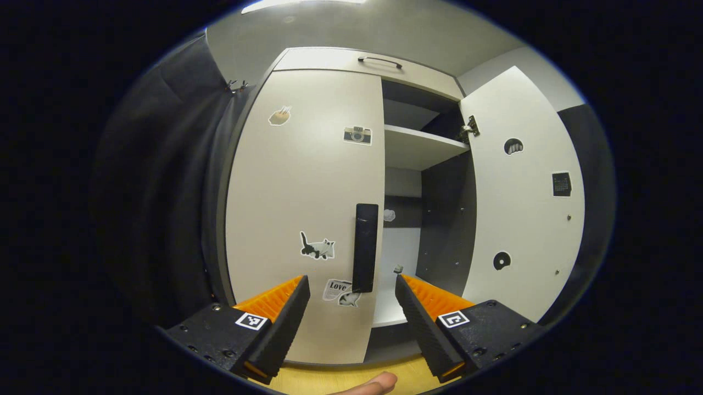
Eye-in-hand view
lens-to-surface at <401, 295> distance (millimeters) = 124
estimated depth of the surface at <249, 243> (millimeters) = 223
straight-line distance the surface at <439, 294> to the surface at <260, 122> (millimeters) = 344
depth of the surface at <439, 294> (millimeters) = 97
measured depth of the surface at <260, 122> (millimeters) = 241
the surface at <438, 238> z distance from camera (millimeters) = 473
